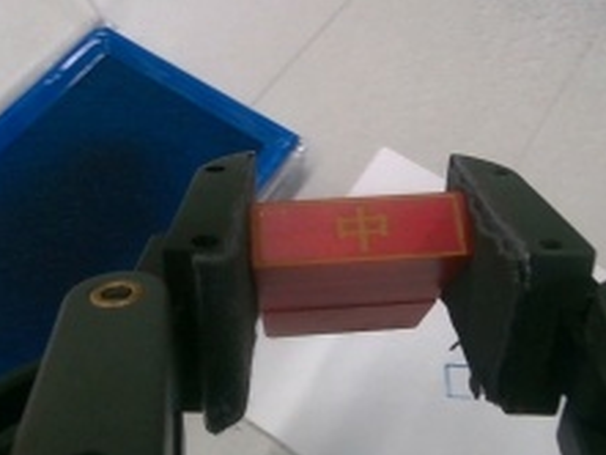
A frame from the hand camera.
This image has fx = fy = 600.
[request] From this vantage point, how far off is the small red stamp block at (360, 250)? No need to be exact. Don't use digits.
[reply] Ten centimetres.
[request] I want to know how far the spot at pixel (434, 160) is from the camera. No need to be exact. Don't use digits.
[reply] Twenty-one centimetres.
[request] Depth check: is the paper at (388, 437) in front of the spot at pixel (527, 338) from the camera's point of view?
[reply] Nope.
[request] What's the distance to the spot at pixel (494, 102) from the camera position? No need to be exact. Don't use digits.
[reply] Twenty-three centimetres.
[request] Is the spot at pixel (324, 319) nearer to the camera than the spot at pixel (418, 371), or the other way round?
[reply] The spot at pixel (324, 319).
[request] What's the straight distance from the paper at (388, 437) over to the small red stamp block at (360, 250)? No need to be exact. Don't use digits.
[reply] Nine centimetres.
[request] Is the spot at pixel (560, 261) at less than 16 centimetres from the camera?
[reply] Yep.
